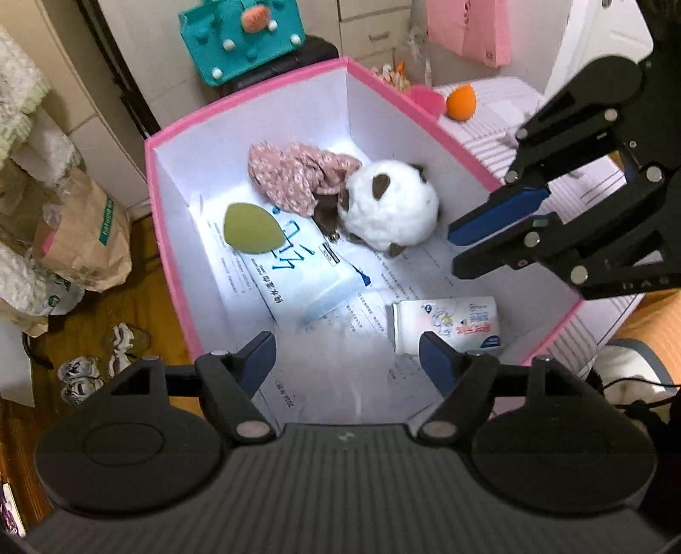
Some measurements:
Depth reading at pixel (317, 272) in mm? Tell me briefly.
Pixel (317, 272) sits about 248 mm away.
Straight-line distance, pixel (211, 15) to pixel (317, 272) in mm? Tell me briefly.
663 mm or so.
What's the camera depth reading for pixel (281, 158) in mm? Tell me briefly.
250 mm from the camera.
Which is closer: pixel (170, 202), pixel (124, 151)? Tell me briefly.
Going with pixel (170, 202).
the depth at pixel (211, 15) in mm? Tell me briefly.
It's 493 mm away.
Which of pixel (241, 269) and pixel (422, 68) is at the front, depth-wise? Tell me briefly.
Pretty sure it's pixel (241, 269).
